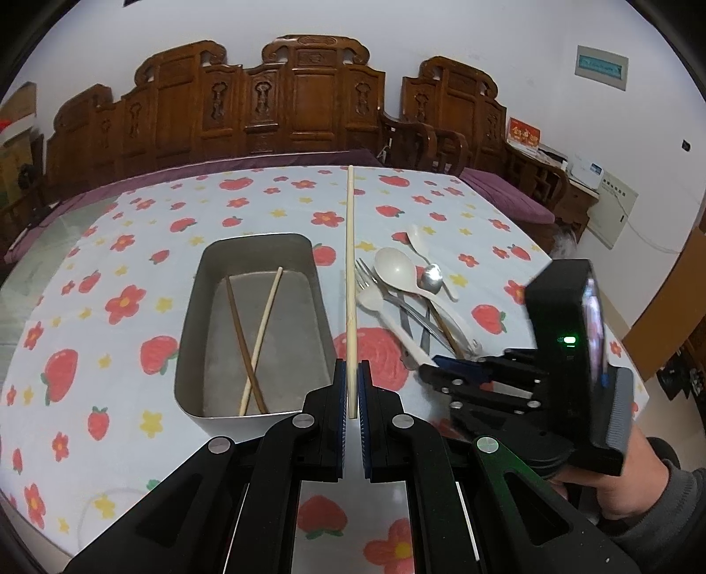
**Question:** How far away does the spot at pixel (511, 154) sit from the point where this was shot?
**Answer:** 124.0 cm.

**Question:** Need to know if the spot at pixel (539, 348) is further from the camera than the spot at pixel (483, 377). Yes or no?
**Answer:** No.

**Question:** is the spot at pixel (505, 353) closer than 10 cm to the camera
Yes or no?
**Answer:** No.

